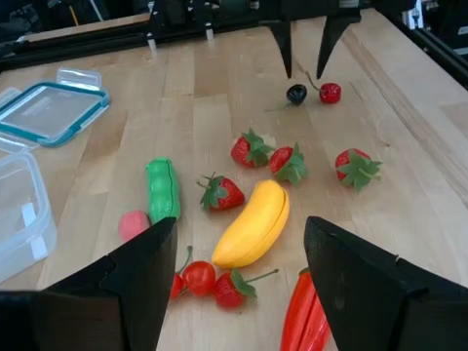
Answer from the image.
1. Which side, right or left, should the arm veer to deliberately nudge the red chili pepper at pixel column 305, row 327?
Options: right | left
right
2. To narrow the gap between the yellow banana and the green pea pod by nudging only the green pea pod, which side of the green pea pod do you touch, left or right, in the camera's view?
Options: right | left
left
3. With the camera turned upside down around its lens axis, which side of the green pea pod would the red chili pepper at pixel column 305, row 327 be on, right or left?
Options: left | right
left
